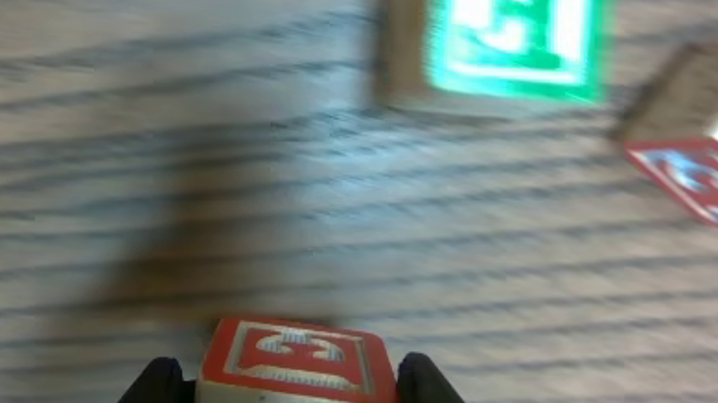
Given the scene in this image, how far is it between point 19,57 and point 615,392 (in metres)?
0.150

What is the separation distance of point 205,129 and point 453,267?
0.062 meters

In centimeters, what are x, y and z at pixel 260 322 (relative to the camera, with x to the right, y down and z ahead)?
(-1.8, 2.2, 10.7)

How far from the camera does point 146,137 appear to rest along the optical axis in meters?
0.122

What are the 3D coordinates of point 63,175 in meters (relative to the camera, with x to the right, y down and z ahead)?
(-0.062, -0.005, 0.119)

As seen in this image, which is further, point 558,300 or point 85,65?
point 558,300

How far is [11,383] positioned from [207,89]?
75 millimetres

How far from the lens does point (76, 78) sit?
11.8 centimetres

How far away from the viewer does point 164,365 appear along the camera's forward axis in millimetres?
85

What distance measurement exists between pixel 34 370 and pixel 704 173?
142 millimetres

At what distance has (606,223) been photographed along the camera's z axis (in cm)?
14.2

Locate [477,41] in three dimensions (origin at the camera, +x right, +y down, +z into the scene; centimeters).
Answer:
(1.9, -2.7, 10.3)

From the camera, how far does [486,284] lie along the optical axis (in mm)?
138

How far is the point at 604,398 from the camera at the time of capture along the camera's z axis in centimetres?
14.4

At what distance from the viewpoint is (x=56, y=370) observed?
0.396 feet

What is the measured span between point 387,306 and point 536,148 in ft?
0.157

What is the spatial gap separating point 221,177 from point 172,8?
3.8 cm

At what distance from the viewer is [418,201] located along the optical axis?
0.134m

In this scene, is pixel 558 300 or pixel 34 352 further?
pixel 558 300

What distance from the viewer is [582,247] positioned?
0.142 m
